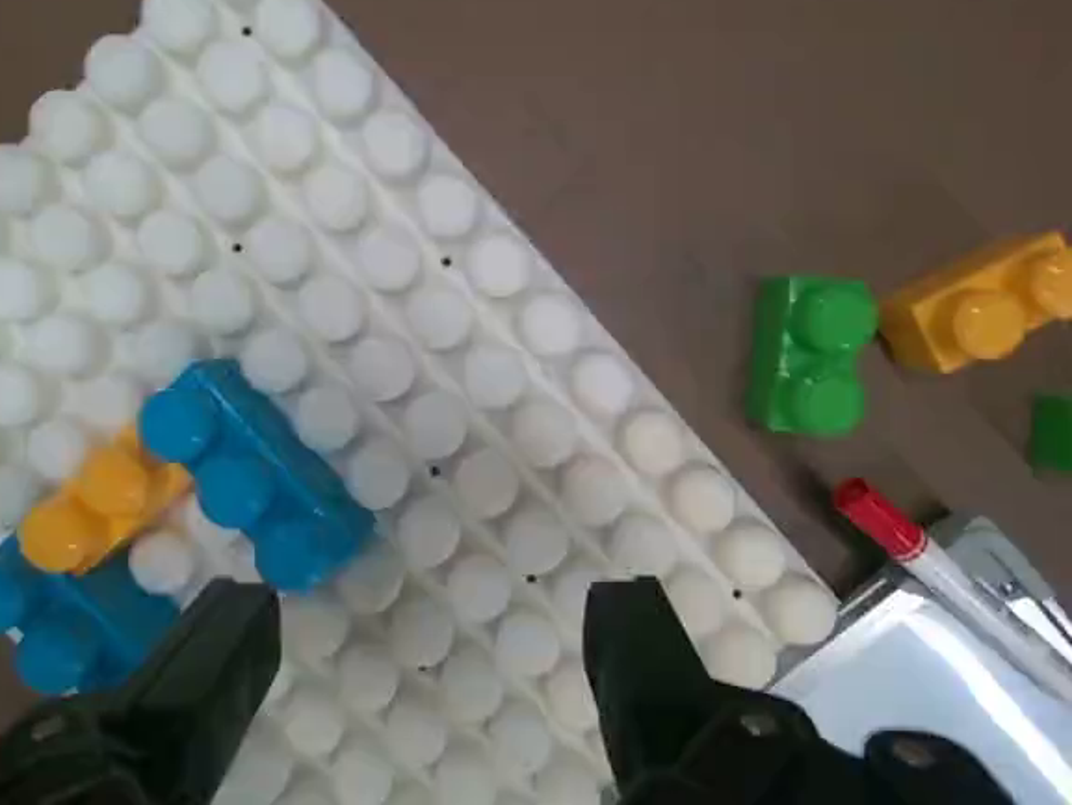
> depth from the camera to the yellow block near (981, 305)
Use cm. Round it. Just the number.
26
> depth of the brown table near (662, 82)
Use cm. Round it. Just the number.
31
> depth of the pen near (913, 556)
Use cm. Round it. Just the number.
27
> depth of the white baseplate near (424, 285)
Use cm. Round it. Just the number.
29
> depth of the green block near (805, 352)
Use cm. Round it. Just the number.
28
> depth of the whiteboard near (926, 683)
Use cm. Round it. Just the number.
30
